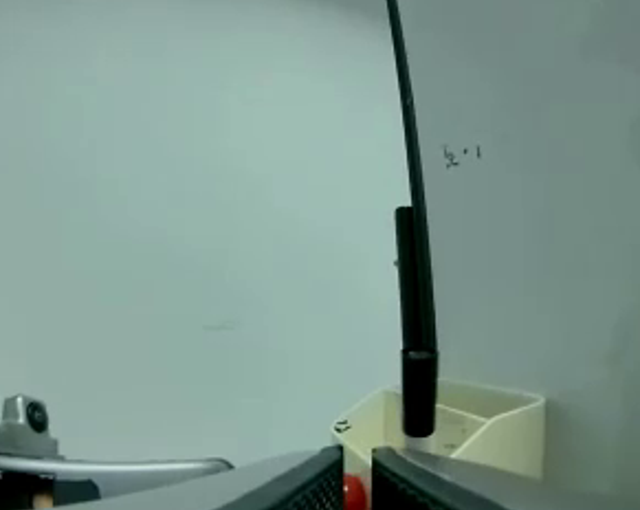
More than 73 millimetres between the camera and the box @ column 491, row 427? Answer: Yes.
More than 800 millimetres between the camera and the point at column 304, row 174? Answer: Yes.
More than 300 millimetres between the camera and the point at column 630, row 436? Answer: No.
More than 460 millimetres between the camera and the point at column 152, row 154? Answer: Yes.
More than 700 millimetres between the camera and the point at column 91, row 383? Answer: Yes.
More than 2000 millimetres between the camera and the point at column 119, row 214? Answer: No.
